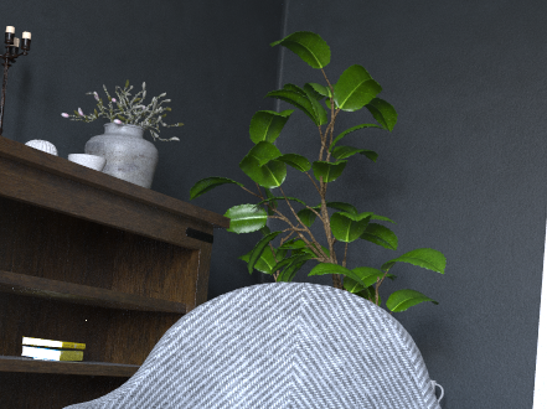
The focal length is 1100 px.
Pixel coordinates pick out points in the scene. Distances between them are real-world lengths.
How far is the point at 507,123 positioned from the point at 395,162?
0.55 metres

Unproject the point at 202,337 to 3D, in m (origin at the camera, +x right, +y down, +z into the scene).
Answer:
(-0.12, 0.23, 1.86)

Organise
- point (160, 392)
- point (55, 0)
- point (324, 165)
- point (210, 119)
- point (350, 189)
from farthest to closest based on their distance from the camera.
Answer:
point (350, 189)
point (210, 119)
point (324, 165)
point (55, 0)
point (160, 392)

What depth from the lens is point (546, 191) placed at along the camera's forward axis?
15.9ft

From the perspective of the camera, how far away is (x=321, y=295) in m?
1.91

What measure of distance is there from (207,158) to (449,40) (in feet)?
4.21

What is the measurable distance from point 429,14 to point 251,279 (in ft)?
4.93

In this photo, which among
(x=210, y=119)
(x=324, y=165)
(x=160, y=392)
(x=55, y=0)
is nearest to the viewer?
(x=160, y=392)

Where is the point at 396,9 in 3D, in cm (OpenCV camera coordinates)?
(58, -92, 529)

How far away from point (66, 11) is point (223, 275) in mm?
1579

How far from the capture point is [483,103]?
505cm

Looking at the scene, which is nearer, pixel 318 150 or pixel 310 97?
pixel 310 97

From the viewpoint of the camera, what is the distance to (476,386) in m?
4.83

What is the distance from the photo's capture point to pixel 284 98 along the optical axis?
167 inches

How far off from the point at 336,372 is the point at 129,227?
1.68m

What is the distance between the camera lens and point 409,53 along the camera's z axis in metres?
5.23

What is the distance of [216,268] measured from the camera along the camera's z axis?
4911 mm

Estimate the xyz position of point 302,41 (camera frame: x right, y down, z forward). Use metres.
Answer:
(0.11, -0.60, 4.16)

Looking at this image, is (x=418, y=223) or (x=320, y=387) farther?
(x=418, y=223)

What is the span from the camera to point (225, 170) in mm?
4970

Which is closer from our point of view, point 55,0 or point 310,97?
point 55,0

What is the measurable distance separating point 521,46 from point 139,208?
2.30m

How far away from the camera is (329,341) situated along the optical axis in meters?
1.87
